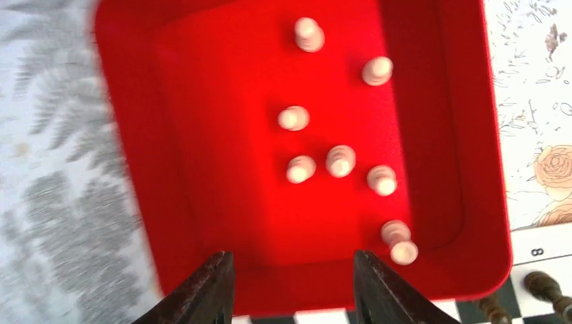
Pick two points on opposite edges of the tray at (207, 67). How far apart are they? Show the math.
Real span ≈ 18.5 cm
Edges: (128, 162), (496, 132)
Span in the image = sqrt((496 - 128)^2 + (162 - 132)^2) = 369 px
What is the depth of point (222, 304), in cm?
8.1
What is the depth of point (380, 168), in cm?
18.4
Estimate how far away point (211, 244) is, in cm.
21.9
